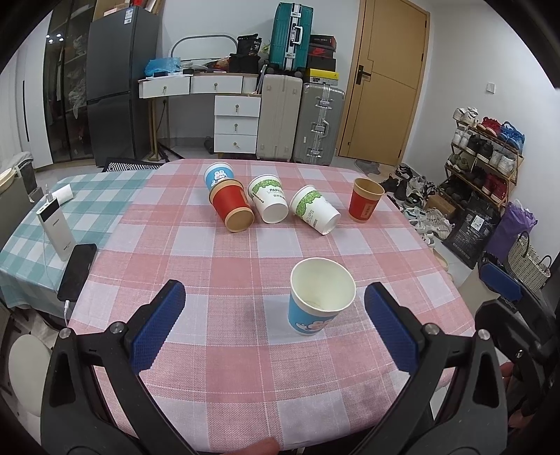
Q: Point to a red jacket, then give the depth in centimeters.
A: I can't tell, because I don't see any red jacket.
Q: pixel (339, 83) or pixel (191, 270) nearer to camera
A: pixel (191, 270)
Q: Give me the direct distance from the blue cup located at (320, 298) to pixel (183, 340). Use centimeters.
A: 19.2 cm
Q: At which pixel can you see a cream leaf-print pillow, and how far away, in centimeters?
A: I don't see the cream leaf-print pillow anywhere in the frame.
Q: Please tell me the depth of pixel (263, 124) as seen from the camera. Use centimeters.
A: 167.6 cm
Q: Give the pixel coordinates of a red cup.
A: (232, 209)
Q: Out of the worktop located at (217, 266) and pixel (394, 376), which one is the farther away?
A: the worktop located at (217, 266)
